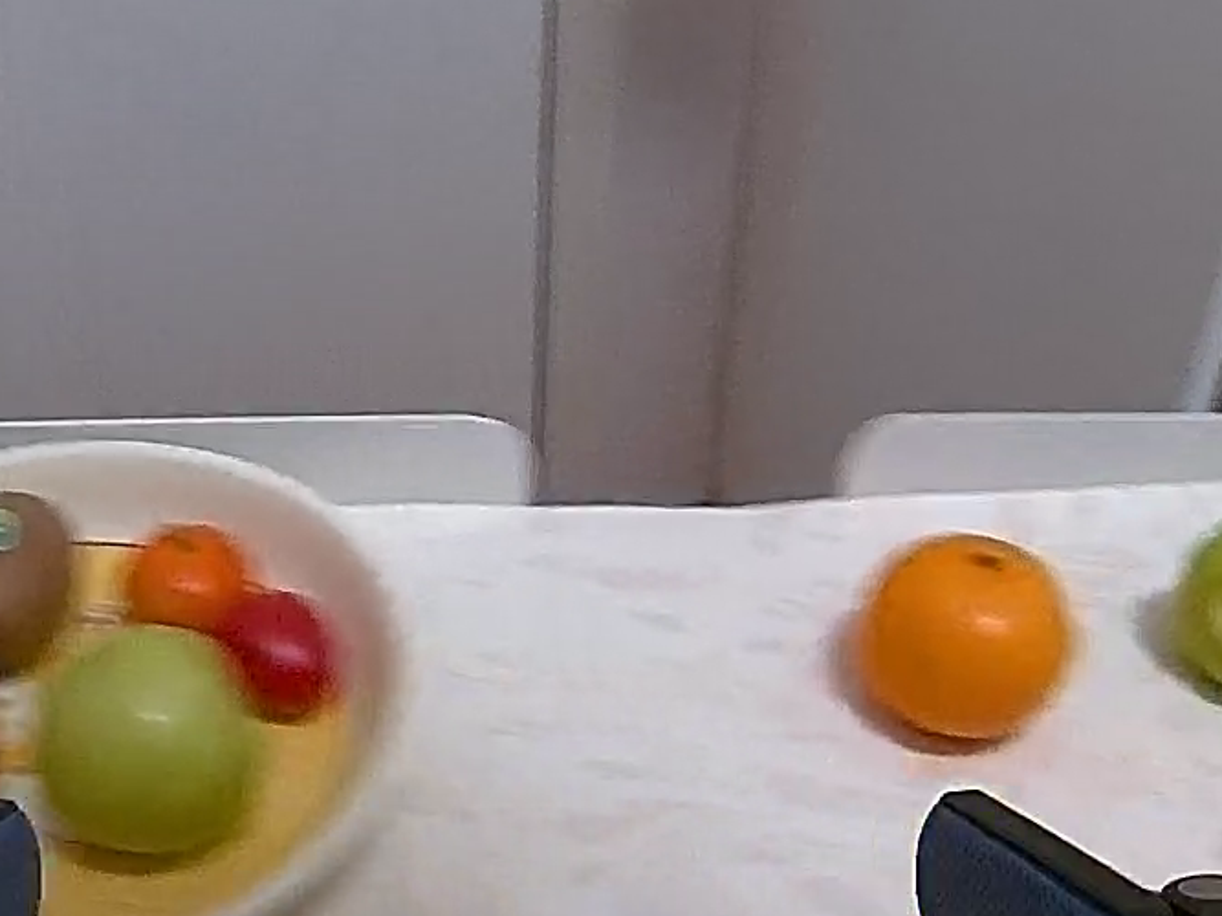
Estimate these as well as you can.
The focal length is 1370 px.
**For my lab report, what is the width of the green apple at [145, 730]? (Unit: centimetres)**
~5 centimetres.

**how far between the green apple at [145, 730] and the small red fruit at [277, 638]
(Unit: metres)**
~0.06 metres.

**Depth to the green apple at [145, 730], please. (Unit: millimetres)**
~289 millimetres.

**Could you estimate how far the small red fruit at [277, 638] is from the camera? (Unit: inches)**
~14 inches.

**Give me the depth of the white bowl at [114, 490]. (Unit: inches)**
~16 inches.

